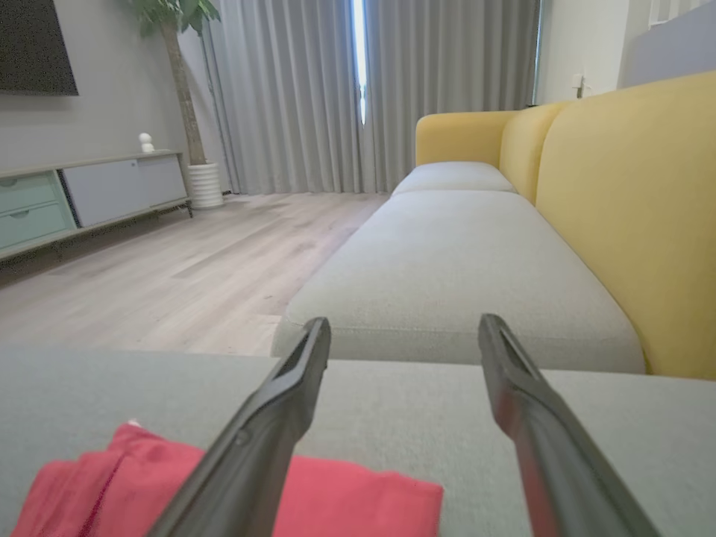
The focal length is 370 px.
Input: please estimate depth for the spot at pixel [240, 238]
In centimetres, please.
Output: Its depth is about 236.0 centimetres.
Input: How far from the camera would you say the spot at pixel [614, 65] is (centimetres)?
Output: About 138.3 centimetres.
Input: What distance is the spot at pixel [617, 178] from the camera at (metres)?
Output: 0.644 metres or so.
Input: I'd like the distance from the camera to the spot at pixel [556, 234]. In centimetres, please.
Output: It's about 84.8 centimetres away.
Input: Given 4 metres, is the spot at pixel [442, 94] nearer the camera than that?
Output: Yep
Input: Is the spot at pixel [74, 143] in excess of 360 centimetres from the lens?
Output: Nope
